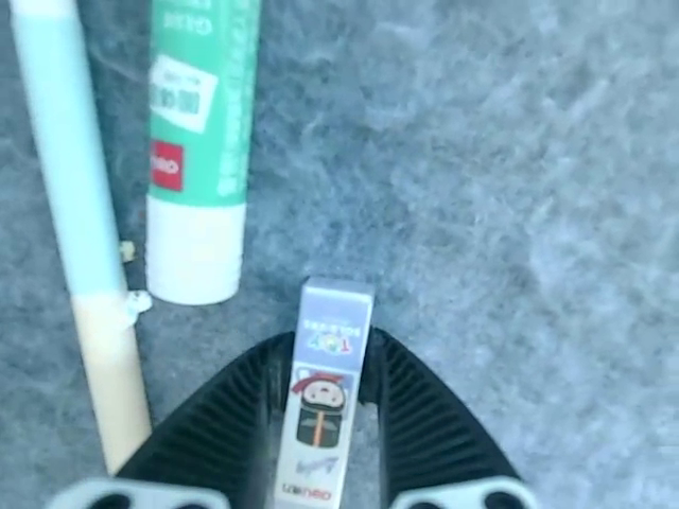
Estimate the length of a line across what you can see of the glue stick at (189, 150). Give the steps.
Physical span ≈ 1.8 cm
Edge pixels: (150, 149), (248, 153)
Span in pixels = √((248 - 150)² + (153 - 149)²) = 98 px
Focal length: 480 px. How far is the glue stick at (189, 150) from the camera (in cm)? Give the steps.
Distance = focal length × physical span / span in pixels = 480 × 1.8 / 98 = 8.8 cm
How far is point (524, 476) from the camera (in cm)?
13.4
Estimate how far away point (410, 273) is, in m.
0.12
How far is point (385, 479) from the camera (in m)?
0.08
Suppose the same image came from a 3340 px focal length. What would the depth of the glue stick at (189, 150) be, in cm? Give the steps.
Distance = focal length × physical span / span in pixels = 3340 × 1.8 / 98 = 61.3 cm
